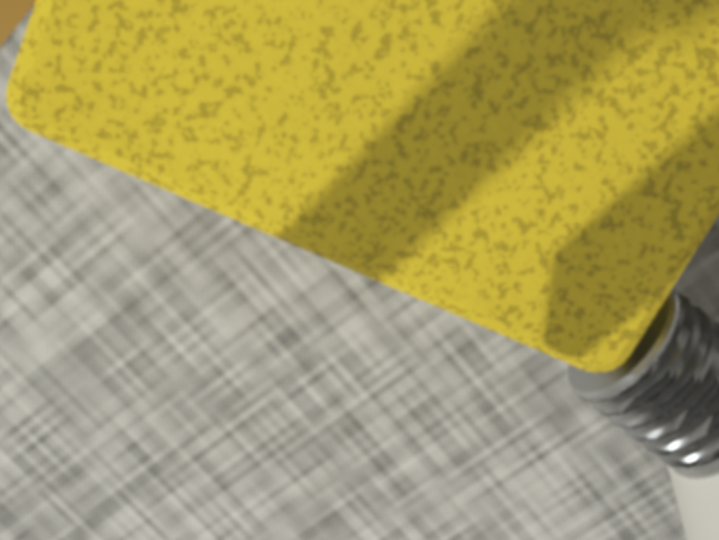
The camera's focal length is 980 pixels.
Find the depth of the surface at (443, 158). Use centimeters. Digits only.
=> 9.8
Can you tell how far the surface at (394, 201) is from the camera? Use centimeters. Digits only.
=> 9.9
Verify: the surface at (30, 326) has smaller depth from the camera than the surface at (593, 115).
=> No
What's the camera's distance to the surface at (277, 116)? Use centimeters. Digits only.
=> 9.5
